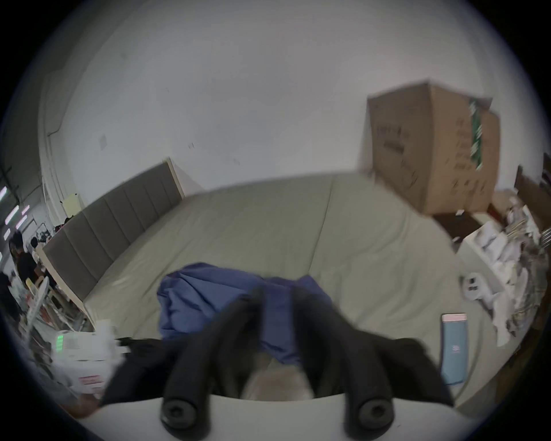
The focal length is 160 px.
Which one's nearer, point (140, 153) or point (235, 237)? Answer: point (235, 237)
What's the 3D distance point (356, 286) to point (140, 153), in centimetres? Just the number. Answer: 180.4
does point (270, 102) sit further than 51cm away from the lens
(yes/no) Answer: Yes
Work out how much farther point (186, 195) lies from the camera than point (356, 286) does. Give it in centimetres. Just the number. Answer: 95.9
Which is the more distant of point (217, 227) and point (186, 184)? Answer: point (186, 184)
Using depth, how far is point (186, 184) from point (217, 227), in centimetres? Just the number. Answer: 87.1
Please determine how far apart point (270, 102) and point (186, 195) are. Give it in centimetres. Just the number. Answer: 97.9
